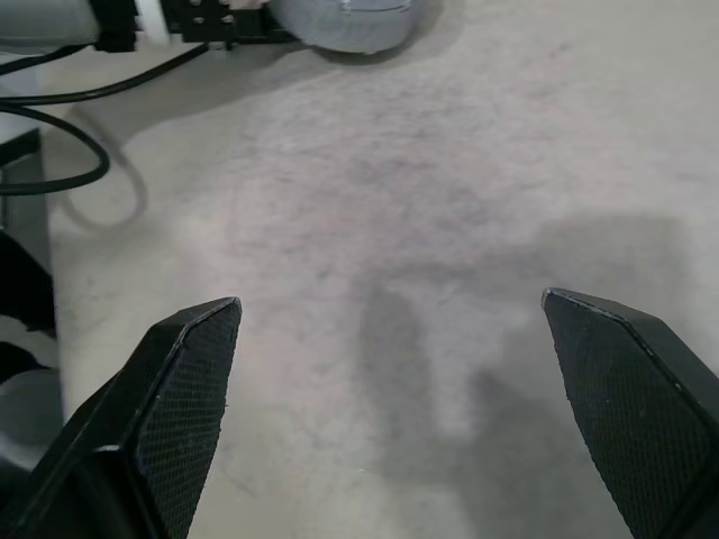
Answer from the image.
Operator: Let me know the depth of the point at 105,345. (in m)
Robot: 0.216 metres or so.
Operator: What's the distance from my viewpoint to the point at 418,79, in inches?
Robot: Approximately 10.5 inches.
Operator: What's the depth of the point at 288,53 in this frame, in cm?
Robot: 29.8 centimetres.
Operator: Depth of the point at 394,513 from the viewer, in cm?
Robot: Maybe 15.5 centimetres.
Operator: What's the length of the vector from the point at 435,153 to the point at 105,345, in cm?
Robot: Somewhere around 19.3 centimetres.
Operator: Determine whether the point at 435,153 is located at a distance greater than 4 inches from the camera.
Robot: yes
